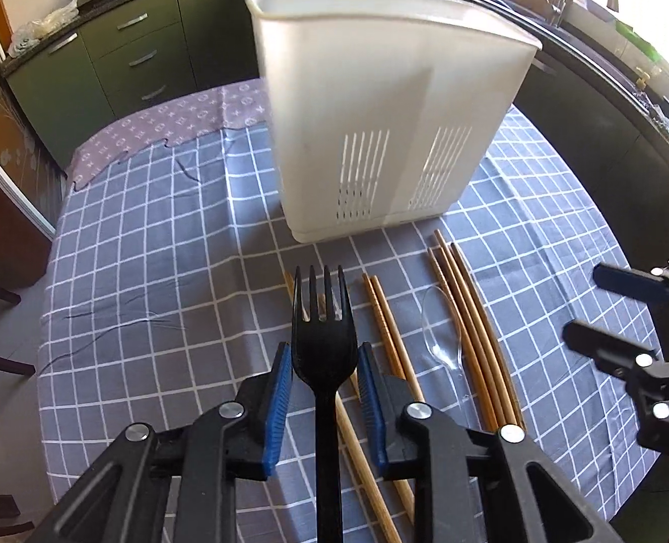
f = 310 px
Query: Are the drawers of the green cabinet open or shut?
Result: Shut
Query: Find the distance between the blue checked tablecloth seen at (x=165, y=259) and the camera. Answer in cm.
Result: Roughly 21.0 cm.
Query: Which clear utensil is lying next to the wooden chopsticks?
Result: A transparent spoon
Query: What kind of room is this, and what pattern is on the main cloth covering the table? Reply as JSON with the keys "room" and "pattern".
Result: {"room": "kitchen", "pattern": "checked"}
